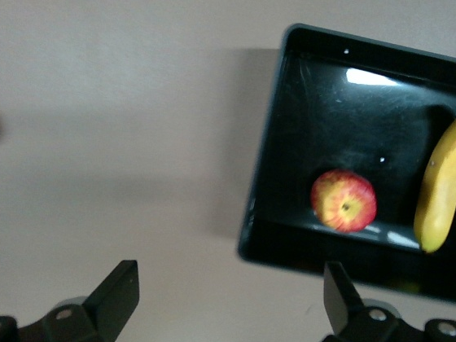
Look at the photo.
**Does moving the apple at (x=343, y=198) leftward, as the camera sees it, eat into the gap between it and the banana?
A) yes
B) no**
B)

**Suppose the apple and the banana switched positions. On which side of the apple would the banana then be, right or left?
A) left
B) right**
A)

